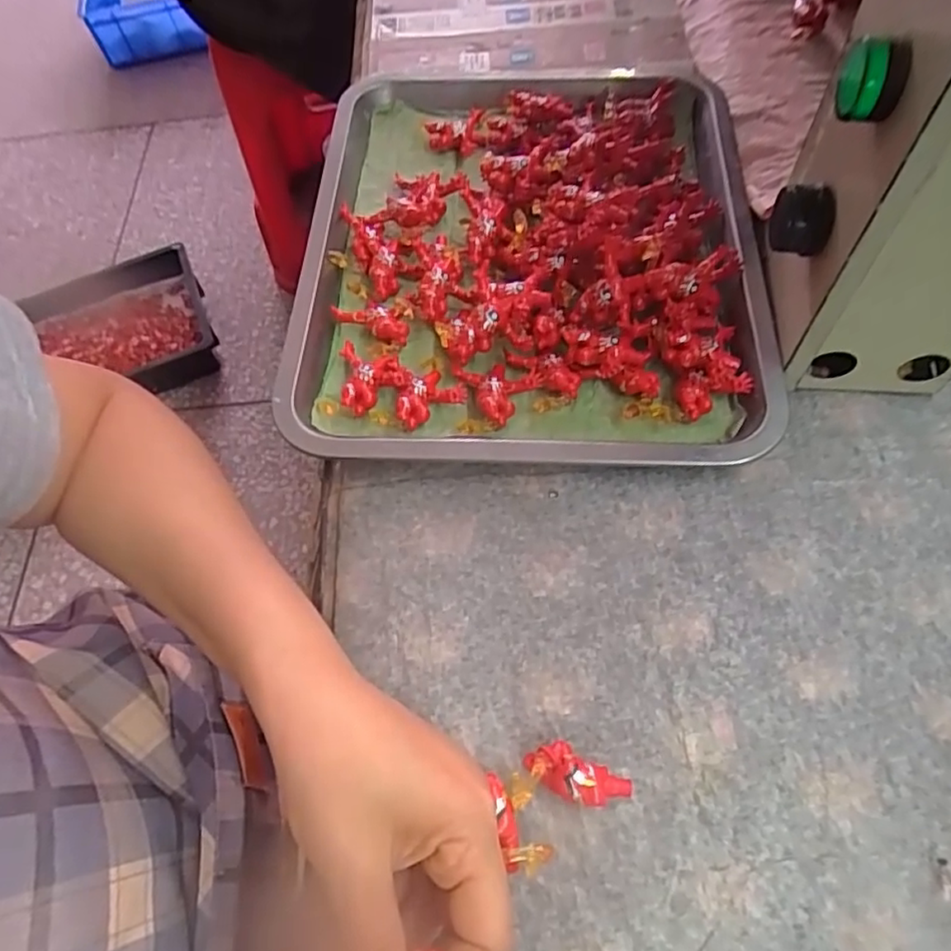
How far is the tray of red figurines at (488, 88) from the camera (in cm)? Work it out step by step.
Edges: (272, 387), (788, 387)
Real size ≈ 31.1 cm
Size in the image = 788 - 272 = 516 px
Focal length ≈ 650 px
Depth = focal length * real size / size in the image = 650 * 31.1 / 516 = 39.2 cm
